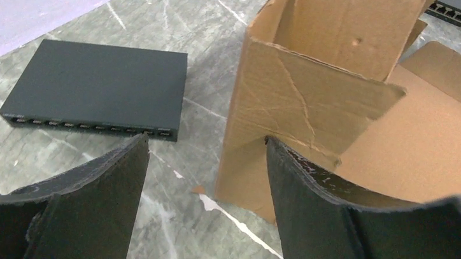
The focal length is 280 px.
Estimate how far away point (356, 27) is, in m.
0.131
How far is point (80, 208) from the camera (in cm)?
7.5
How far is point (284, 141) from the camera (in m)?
0.146
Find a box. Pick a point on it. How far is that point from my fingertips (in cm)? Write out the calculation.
Where the fingertips would meet: at (207, 140), depth ≈ 14.9 cm
Box: at (334, 28), depth ≈ 13.8 cm
Ahead = object depth - fingertip depth = 13.8 - 14.9 = -1.1 cm
Right of the fingertips ≈ 6.5 cm
Down from the fingertips ≈ -5.8 cm
Straight-line distance = √(ahead² + right² + down²) = √((-1.1)² + 6.5² + (-5.8)²) = 8.8 cm
